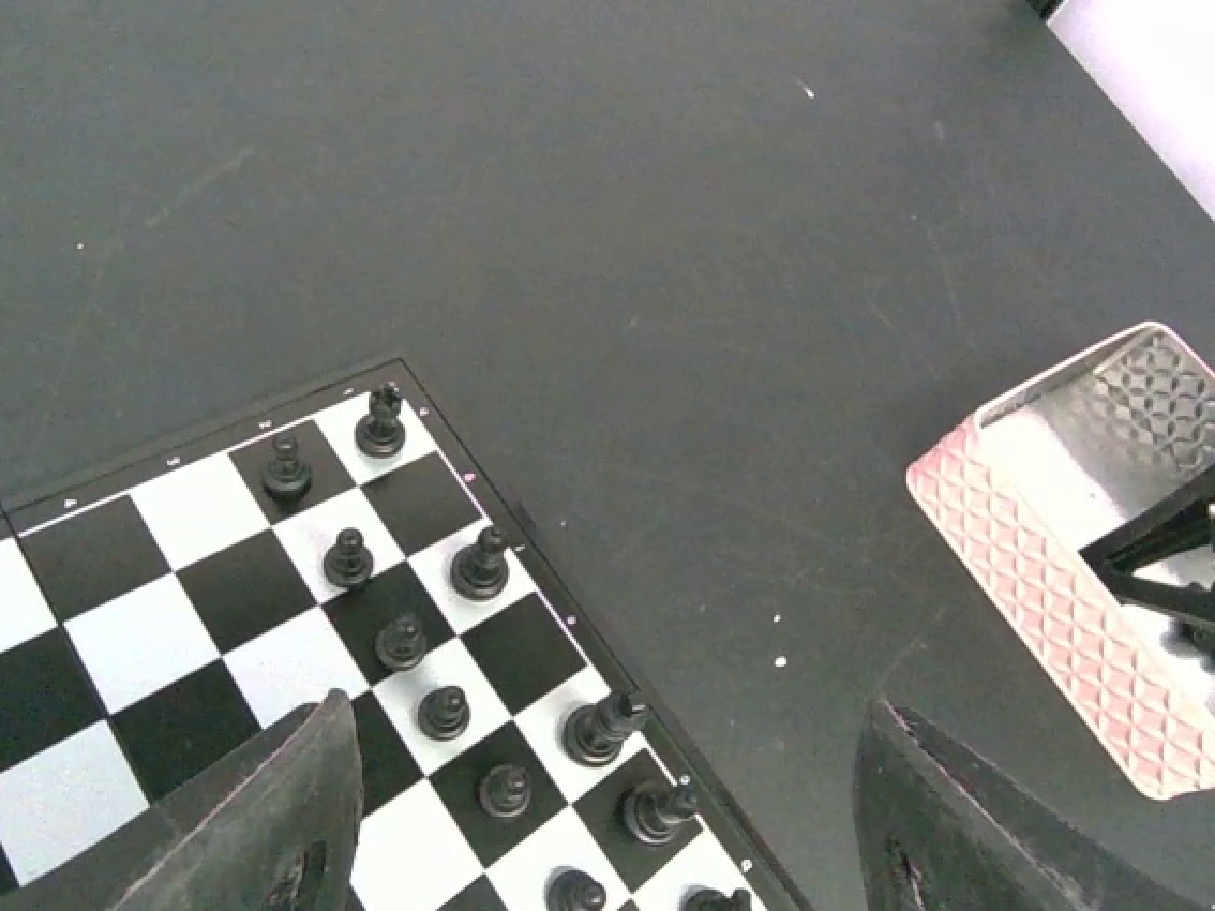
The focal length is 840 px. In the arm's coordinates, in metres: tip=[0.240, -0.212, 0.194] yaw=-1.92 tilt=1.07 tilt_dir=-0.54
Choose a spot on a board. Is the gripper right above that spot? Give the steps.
Board: at (138, 611)
Going straight down, the gripper lands at: (419, 906)
Offset right in the picture ≈ -0.092 m
Offset up in the picture ≈ 0.075 m
Picture right, in the arm's axes = (cos(yaw), sin(yaw)) = (cos(-1.92), sin(-1.92)) = (-0.342, -0.940)
Picture up, in the arm's axes = (-sin(yaw), cos(yaw)) = (0.940, -0.342)
Move = offset right · picture right + offset up · picture up = -0.092 · (-0.342, -0.940) + 0.075 · (0.940, -0.342) = (0.102, 0.061) m
New position = tip + move = (0.240, -0.212) + (0.102, 0.061) = (0.342, -0.151) m
Length of the move = √(0.102² + 0.061²) = 0.119 m
Lined up (within 0.02 m)? 0.119 ≥ 0.02, so no
